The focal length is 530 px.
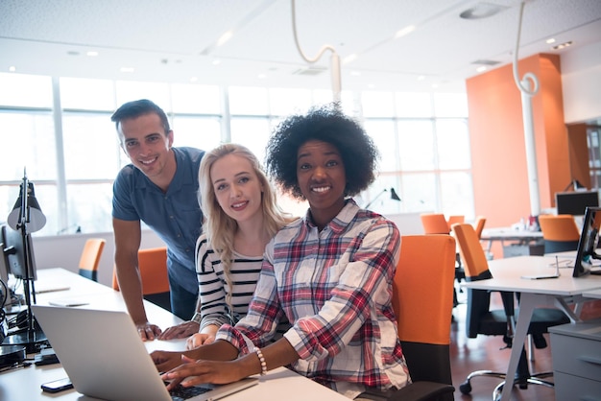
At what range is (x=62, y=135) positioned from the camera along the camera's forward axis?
8.61 m

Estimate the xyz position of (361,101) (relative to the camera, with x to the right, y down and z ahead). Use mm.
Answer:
(1317, -2147, 11398)

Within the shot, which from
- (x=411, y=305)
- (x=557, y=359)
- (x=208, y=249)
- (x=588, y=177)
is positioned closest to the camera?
(x=411, y=305)

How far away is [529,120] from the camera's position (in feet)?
27.5

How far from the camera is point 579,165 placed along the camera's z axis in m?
9.17

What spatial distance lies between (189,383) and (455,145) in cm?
1202

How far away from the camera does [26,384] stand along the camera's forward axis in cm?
138

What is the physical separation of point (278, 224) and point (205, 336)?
486 mm

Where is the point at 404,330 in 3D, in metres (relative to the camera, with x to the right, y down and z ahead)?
(0.31, 0.38, 1.55)

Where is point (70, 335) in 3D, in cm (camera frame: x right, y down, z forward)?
(-49, 29, 113)

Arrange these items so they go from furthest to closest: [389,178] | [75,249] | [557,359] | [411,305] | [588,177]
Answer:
[389,178] → [588,177] → [75,249] → [557,359] → [411,305]

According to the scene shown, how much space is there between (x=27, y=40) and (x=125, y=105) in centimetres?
511

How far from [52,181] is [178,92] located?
2663 millimetres

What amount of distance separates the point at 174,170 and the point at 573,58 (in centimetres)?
855

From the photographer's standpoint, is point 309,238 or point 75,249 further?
point 75,249

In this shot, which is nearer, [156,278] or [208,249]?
[208,249]

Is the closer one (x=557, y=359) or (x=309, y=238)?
(x=309, y=238)

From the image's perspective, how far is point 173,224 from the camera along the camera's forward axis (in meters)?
2.47

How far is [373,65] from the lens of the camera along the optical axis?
29.1ft

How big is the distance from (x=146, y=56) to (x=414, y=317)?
6799 mm

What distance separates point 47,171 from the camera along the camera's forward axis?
8523 millimetres

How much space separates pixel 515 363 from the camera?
8.96ft

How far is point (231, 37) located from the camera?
22.8ft
